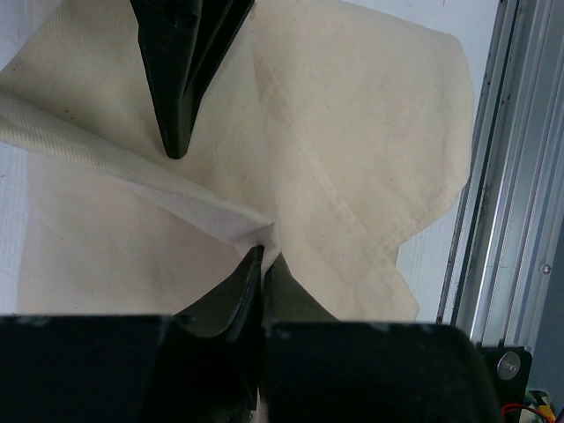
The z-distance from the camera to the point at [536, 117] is 337 mm.
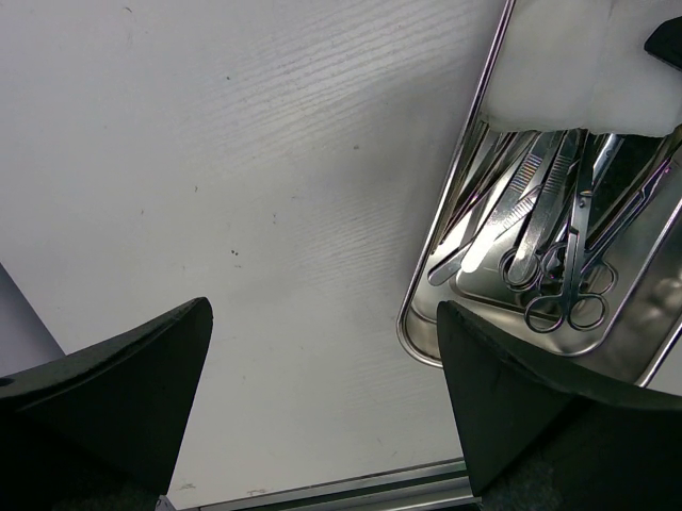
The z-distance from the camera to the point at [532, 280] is 274 mm.
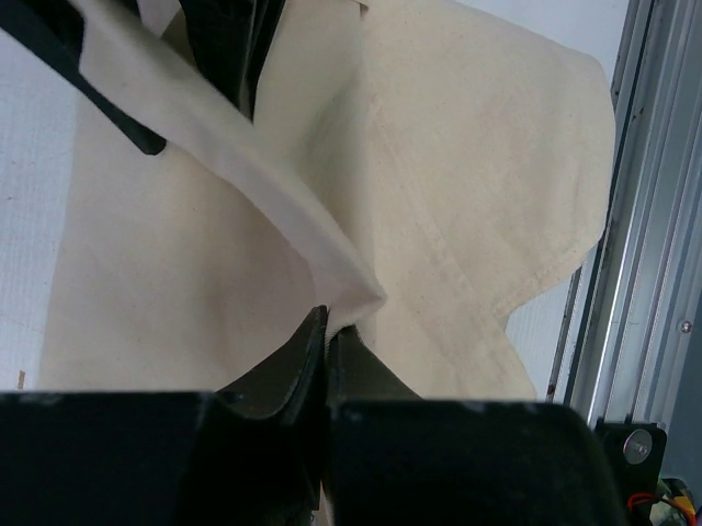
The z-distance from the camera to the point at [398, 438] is 31 mm.
